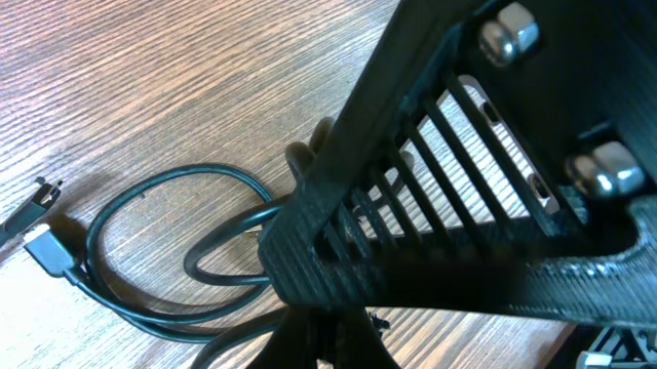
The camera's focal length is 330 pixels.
**Question:** Which is closer to where the photo was taken from, the spot at (352,155) or the spot at (149,215)?
**Answer:** spot at (352,155)

**Question:** Which is closer to where the photo was taken from, the spot at (287,327) or the spot at (217,142)?
**Answer:** spot at (287,327)

**Question:** Which is closer to where the photo was taken from, the spot at (564,327) or the spot at (41,312)?
**Answer:** spot at (41,312)

**Question:** Is it more than 40cm from the camera to the spot at (31,262)?
**Answer:** no

**Question:** Estimate the distance that separates the spot at (41,312) and the spot at (149,215). I need it in cm.
**Answer:** 7

